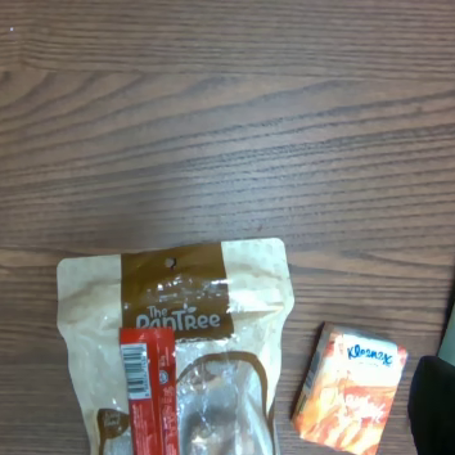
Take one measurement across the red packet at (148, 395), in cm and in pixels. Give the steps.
Actual size ≈ 2.8 cm
Endpoints: (128, 396), (175, 394)
Size in the image = √((175 − 128)² + (396 − 394)²) = 47 px
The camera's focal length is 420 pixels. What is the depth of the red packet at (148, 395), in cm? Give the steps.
Distance = focal length × actual size ÷ size in the image = 420 × 2.8 ÷ 47 = 25.0 cm
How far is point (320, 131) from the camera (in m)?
0.289
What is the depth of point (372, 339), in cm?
26.7
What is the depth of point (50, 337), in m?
0.286
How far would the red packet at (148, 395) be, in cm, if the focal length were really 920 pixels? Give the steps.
Distance = focal length × actual size ÷ size in the image = 920 × 2.8 ÷ 47 = 54.8 cm
